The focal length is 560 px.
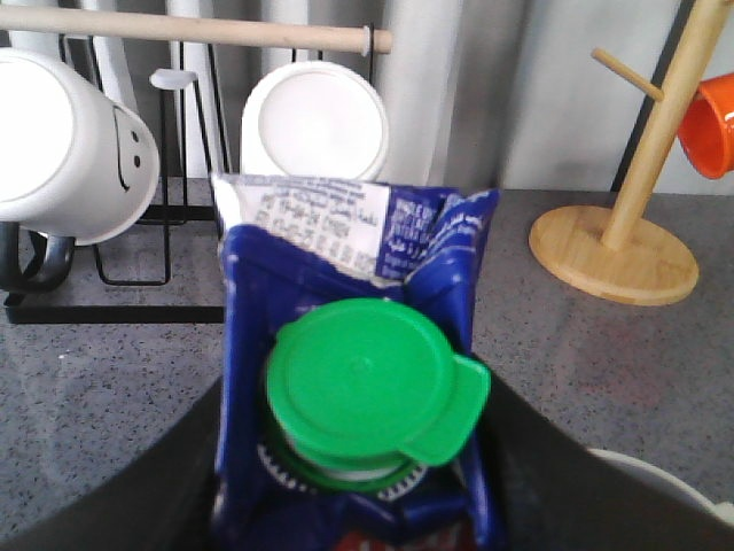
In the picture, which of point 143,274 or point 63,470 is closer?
point 63,470

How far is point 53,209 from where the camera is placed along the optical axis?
27.3cm

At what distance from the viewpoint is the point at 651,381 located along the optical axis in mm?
353

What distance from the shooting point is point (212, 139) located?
48.0 cm

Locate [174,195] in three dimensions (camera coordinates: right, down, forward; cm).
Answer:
(-16.5, -4.7, 48.3)

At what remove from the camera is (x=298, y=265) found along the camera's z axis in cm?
9.2

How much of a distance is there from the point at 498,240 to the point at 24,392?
1.180 ft

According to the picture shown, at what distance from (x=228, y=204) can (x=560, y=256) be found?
1.315 ft

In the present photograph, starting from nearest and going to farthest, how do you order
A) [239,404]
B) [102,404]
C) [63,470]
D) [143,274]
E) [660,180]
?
[239,404] < [63,470] < [102,404] < [143,274] < [660,180]

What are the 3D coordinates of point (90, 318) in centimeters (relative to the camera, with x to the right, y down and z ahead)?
(-17.8, 4.4, 36.4)

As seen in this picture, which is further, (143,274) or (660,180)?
(660,180)

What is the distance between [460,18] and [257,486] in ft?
1.46

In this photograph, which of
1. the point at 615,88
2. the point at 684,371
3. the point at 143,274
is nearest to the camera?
the point at 684,371

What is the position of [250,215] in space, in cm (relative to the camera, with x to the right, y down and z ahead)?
(-1.9, -0.6, 9.1)

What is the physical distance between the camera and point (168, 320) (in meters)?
0.37

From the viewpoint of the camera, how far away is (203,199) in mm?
487

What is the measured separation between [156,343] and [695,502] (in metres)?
0.29

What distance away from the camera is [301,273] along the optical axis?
0.09m

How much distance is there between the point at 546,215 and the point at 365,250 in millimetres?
441

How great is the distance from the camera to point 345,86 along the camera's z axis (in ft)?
0.94

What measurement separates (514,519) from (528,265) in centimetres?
39.5

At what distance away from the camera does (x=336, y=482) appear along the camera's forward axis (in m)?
0.08
